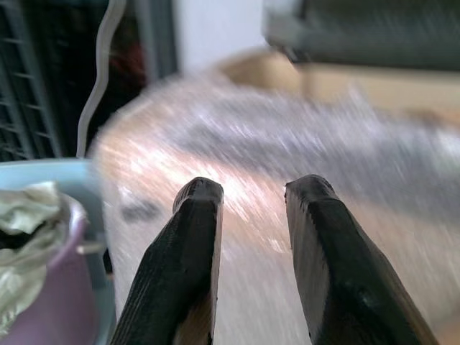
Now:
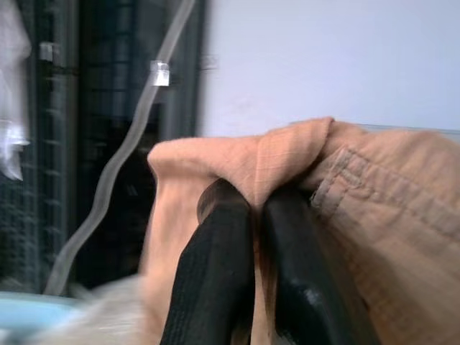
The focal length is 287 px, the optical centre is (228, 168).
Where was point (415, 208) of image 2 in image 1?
out of view
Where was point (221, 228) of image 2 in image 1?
on the gripper
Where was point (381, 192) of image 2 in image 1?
out of view
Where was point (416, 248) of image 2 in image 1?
out of view
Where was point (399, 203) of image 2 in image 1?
out of view
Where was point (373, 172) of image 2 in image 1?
out of view
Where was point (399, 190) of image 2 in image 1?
out of view
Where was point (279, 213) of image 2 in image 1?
on the gripper
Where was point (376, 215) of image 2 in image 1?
out of view
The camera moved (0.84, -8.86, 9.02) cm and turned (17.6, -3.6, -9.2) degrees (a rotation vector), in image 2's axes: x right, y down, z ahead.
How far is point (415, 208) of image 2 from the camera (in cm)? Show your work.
Same point in image 1: out of view, so can't triangulate
Depth ~ 7.0 cm
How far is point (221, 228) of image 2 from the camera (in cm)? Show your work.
Same point in image 1: it moves with the camera, so can't triangulate
Depth ~ 6.3 cm
